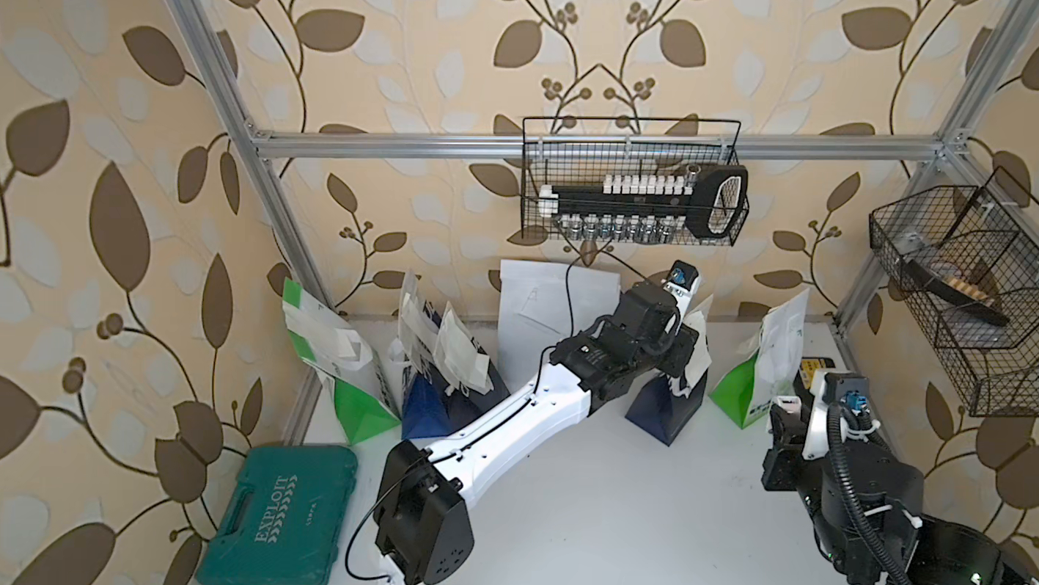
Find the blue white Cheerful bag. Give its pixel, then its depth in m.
(419, 318), 0.947 m
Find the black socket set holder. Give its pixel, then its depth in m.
(706, 200), 0.848 m
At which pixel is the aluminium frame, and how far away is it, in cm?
(956, 150), 89.8 cm
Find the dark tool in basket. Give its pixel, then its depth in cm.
(948, 280), 76.1 cm
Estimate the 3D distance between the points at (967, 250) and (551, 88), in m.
0.714
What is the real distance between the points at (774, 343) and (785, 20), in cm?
48.8
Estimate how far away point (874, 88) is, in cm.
87.3
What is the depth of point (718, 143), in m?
0.920
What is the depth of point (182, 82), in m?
0.803
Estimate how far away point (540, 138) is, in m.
0.924
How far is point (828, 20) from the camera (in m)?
0.797
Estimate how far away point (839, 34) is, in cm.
81.1
